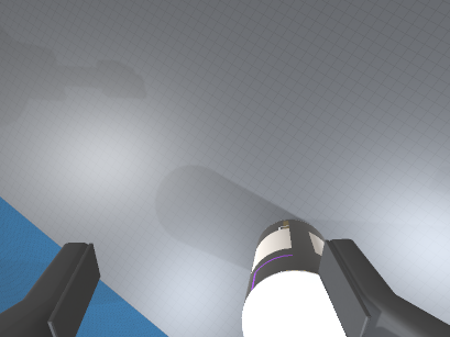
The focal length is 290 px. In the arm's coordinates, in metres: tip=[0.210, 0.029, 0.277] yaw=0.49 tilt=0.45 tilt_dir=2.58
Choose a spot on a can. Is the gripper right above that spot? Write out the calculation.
Can: at (293, 305)
Going straight down, the gripper lands at: (254, 184)
Error right in the picture ≈ 0.030 m
Error up in the picture ≈ -0.049 m
Picture right, in the arm's axes = (cos(yaw), sin(yaw)) = (cos(0.49), sin(0.49)) = (0.882, 0.471)
Picture up, in the arm's axes = (-sin(yaw), cos(yaw)) = (-0.471, 0.882)
Move = error right · picture right + error up · picture up = 0.030 · (0.882, 0.471) + (-0.049) · (-0.471, 0.882) = (0.050, -0.029) m
Target = tip + move = (0.210, 0.029) + (0.050, -0.029) = (0.260, 0.000) m
Length of the move = √(0.050² + (-0.029)²) = 0.058 m
Lined up (within 0.02 m)? 0.058 ≥ 0.02, so no
